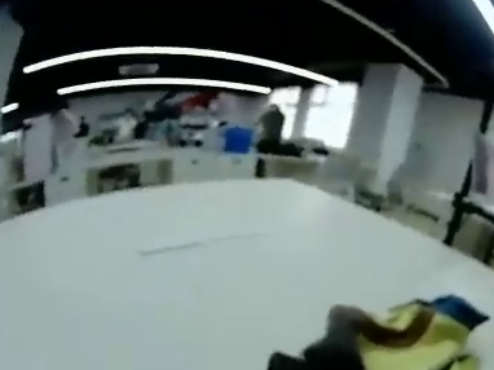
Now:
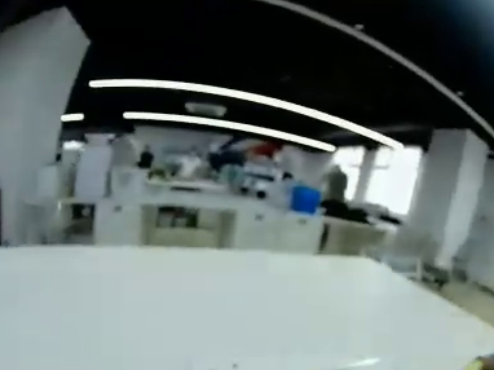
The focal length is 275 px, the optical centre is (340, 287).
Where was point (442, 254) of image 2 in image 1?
[377, 180]
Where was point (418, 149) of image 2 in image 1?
[353, 85]
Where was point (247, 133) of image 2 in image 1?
[181, 86]
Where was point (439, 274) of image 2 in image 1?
[374, 199]
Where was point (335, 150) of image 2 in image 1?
[271, 92]
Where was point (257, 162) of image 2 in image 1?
[193, 113]
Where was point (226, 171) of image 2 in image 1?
[162, 127]
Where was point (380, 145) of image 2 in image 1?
[316, 84]
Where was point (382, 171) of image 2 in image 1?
[318, 108]
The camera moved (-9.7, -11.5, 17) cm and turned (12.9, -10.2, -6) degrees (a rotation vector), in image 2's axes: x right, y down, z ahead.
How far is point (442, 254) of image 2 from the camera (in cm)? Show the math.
In image 1: (377, 180)
Lens distortion: too large to triangulate
Estimated depth: about 386.9 cm
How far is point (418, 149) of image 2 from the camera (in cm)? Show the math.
In image 1: (353, 85)
Lens distortion: too large to triangulate
Estimated depth: about 470.5 cm
